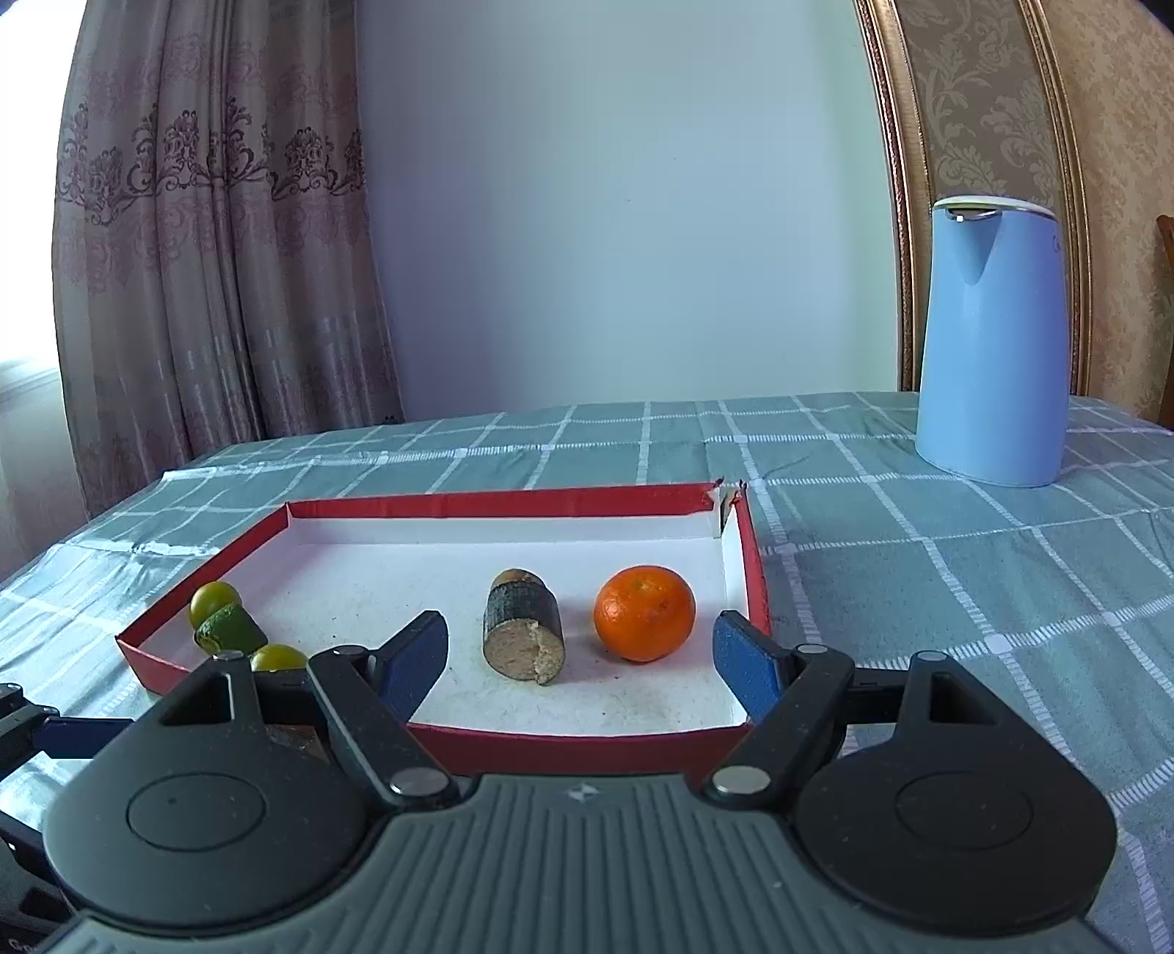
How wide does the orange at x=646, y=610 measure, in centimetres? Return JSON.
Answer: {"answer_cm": 4.3}
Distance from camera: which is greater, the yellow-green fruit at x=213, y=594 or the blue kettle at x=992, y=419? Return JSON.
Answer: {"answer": "blue kettle"}
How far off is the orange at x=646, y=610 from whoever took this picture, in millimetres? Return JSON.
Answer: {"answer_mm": 223}
